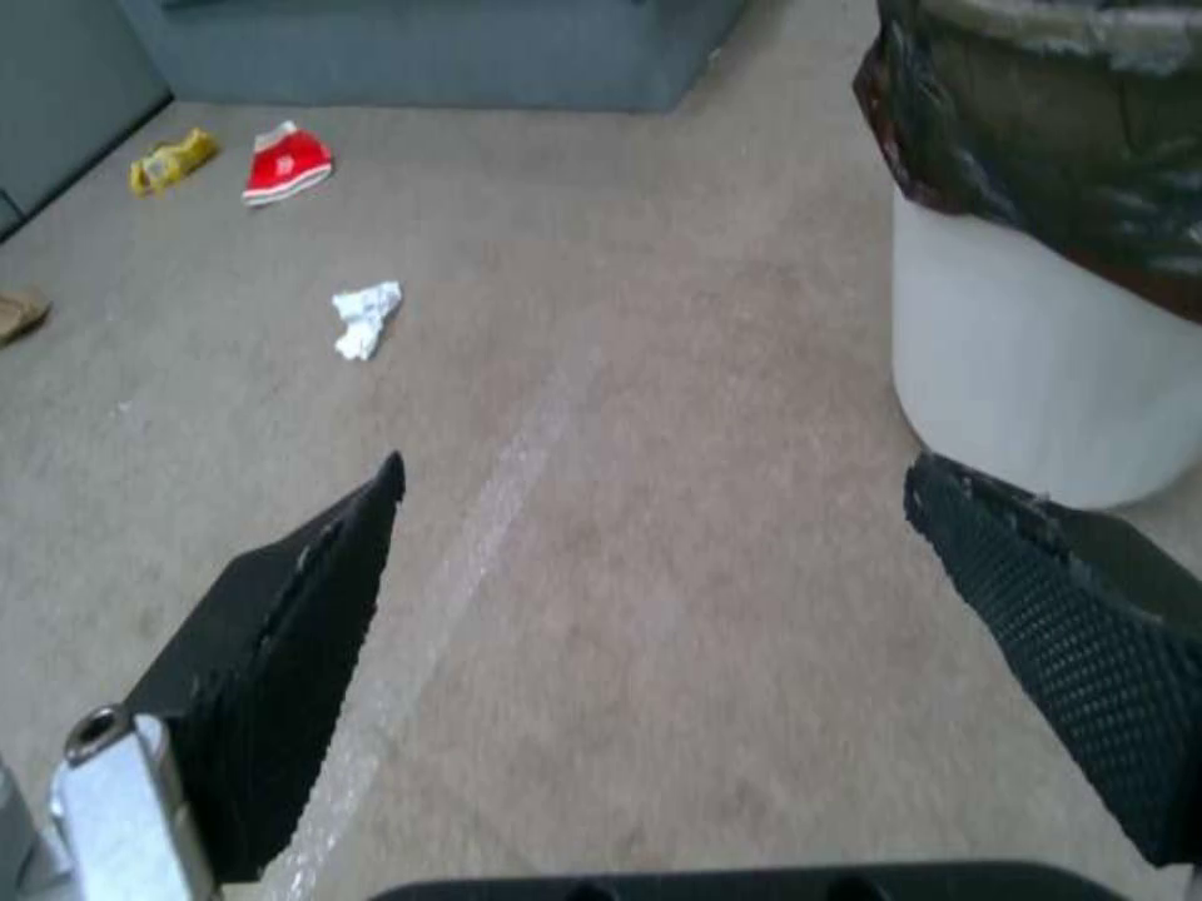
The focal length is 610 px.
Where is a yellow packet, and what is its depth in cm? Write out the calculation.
Location: (172, 160)
Edge pixels: (129, 185), (214, 139)
Size in the image = sqrt((214 - 129)^2 + (185 - 139)^2) = 97 px
Physical size: about 19.5 cm
Distance = focal length * physical size / size in the image = 610 * 19.5 / 97 = 122.6 cm
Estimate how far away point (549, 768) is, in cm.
42.2
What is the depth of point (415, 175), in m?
0.98
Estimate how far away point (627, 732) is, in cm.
42.1
